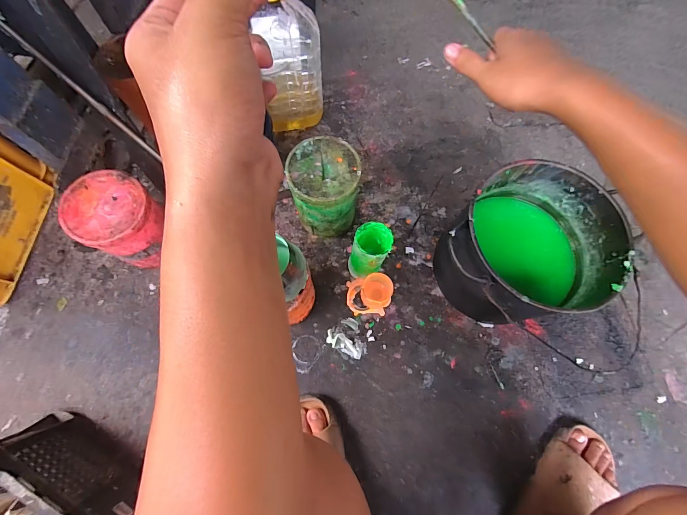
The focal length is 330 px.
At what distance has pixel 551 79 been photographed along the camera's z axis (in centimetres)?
28.3

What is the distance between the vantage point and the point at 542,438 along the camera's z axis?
2.012 ft

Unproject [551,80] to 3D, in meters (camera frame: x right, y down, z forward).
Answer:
(0.181, -0.154, 0.283)

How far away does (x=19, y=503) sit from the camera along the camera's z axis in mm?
447

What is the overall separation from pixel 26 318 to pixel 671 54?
5.513ft

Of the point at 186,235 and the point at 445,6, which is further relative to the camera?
the point at 445,6

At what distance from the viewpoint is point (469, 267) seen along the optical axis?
0.549 metres

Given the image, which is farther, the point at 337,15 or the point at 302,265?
the point at 337,15

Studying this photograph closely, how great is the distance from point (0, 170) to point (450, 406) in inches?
38.32

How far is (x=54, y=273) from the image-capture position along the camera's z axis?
670 millimetres

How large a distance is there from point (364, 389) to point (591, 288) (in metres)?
0.435

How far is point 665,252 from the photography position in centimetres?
24.6

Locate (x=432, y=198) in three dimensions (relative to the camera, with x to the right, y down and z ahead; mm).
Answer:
(206, -137, 754)

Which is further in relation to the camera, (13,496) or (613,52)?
(613,52)

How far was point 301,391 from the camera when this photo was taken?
24.87 inches

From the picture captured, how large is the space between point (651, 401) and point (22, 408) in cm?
119.8

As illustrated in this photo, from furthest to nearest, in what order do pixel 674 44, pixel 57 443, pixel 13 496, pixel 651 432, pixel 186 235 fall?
pixel 674 44 → pixel 651 432 → pixel 57 443 → pixel 13 496 → pixel 186 235

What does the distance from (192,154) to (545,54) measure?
0.313 meters

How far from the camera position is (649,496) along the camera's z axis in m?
0.328

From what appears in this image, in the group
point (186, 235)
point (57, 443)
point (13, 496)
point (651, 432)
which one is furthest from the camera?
point (651, 432)

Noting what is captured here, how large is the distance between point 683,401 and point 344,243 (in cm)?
73.2

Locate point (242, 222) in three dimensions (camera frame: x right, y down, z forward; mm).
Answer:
(-48, -16, 155)

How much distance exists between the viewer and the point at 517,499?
0.598 meters
